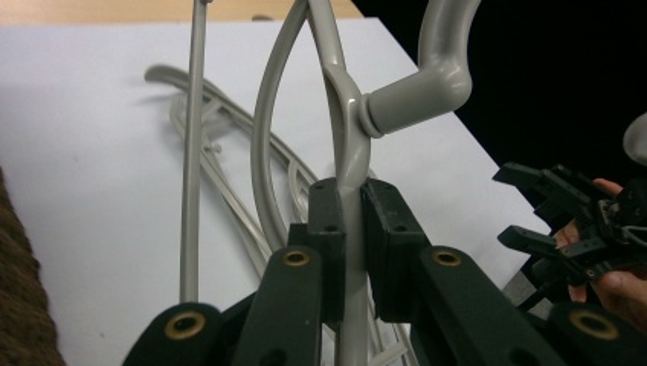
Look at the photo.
Along the viewing direction, how far away is the spot at column 251, row 195?
A) 184 mm
B) 345 mm
C) 52 mm
D) 98 mm
B

Can you tell how far the spot at column 582, row 188 is from the camera?
A) 186 mm
B) 327 mm
B

If you measured from the camera, would the spot at column 23, row 282 or the spot at column 231, row 121 be closer?
A) the spot at column 231, row 121
B) the spot at column 23, row 282
B

Could you tell me how far apart the spot at column 582, row 188 and the spot at column 72, row 130 really are?
A) 711 mm
B) 1515 mm
C) 487 mm
D) 1038 mm
C

What is the distance between the spot at column 251, row 195 and the spot at column 444, row 19, measured point to point?
A) 608 mm
B) 282 mm
C) 61 mm
D) 131 mm
B

Would you say the spot at column 553, row 275 lies more than 480 mm from where the camera is?
A) No
B) Yes
A

